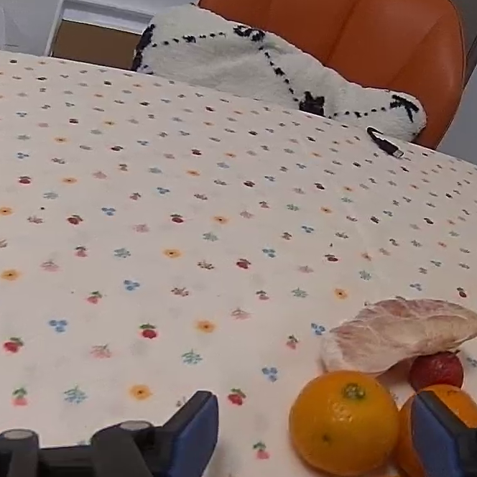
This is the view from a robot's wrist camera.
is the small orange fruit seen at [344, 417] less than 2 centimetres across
No.

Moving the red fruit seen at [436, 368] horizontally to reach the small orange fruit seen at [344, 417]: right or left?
Left.

